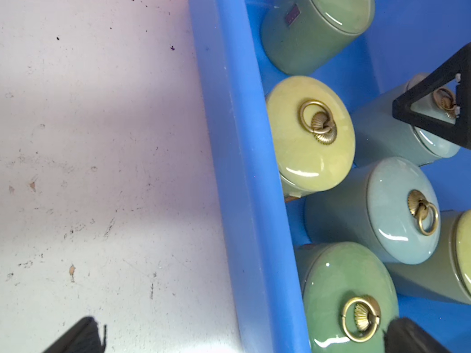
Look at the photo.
Suppose a fan blew on the green canister seen at (346, 310) from the side that faces the centre of the picture. Which way would it get pushed, right or left?
Right.
In a camera frame with z pointing forward, is the z-offset from the pale blue-grey canister seen at (384, 132) to the green canister seen at (346, 310) positive or negative?
Negative.
Would you be wrong to say the pale blue-grey canister seen at (384, 132) is in neither the centre nor the right of the picture?
Yes.
Sweeping right in the camera image, does the gripper travel toward or away from the pale blue-grey canister seen at (384, 132)?
Toward.
A hand reaching in from which edge of the photo is more likely to knock the green canister seen at (346, 310), right or left?
Right.
